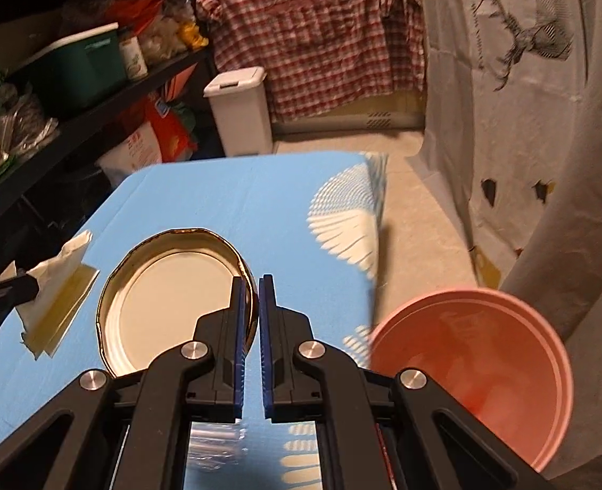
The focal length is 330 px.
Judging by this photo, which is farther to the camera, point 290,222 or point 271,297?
point 290,222

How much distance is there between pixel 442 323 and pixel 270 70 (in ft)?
3.61

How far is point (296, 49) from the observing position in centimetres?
106.0

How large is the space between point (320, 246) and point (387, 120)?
110.1cm

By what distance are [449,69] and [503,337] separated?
724 mm

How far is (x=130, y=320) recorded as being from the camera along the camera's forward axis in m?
0.13

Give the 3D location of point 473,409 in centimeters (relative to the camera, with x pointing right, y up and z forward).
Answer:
(28.3, -26.6, 42.3)

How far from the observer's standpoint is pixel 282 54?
3.527ft

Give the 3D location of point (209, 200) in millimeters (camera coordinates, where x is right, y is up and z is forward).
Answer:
(-144, 70, 498)

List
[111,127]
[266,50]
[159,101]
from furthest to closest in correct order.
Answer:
[266,50], [159,101], [111,127]

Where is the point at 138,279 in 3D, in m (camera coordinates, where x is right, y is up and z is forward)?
(-0.078, -0.018, 0.145)

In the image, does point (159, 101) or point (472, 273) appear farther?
point (159, 101)

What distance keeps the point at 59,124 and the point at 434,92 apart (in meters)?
1.06

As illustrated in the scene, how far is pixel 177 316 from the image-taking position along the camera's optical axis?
0.439 ft

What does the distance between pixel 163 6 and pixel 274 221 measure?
1.09m

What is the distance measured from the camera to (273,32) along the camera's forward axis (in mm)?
1019

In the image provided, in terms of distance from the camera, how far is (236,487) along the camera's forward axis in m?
0.20

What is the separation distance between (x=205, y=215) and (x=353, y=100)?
0.94 m

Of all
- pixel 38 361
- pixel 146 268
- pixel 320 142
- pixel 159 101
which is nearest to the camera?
pixel 146 268

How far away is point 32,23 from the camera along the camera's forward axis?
55.8cm

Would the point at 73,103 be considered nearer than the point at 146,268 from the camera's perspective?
No

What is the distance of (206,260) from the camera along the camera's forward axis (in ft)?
0.48

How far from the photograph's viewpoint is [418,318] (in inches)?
14.38
